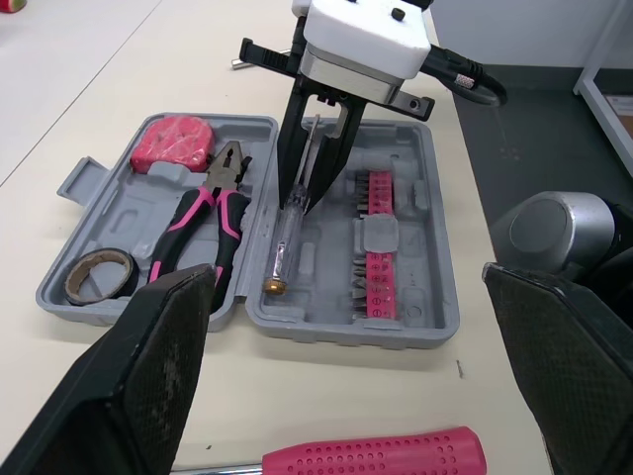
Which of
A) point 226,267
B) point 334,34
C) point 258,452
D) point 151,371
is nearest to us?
point 151,371

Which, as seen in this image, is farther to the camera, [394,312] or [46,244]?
[46,244]

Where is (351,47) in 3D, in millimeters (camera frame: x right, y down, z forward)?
(12, -74, 150)

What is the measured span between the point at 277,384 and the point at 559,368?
0.161m

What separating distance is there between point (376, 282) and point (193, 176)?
0.167 meters

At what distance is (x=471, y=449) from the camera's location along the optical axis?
0.178 meters

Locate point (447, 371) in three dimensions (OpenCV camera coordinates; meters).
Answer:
(0.070, 0.072, 0.211)

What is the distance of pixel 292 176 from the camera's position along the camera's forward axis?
247mm

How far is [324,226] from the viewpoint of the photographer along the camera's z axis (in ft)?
0.870

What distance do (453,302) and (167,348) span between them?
182 millimetres

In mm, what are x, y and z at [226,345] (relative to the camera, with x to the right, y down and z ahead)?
(-53, 60, 220)

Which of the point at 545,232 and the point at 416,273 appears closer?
the point at 416,273

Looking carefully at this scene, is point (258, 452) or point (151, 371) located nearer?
point (151, 371)

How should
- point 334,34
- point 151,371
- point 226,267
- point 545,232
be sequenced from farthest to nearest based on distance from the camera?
point 545,232, point 226,267, point 334,34, point 151,371

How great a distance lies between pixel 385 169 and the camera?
290mm

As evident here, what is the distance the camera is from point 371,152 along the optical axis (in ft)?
1.060

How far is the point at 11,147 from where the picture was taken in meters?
0.345

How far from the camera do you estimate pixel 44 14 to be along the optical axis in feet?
1.771

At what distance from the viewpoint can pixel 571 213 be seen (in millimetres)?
339

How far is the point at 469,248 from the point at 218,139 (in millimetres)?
221

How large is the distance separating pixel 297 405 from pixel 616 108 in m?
1.792

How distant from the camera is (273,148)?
31.1cm

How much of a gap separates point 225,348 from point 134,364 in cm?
16.8
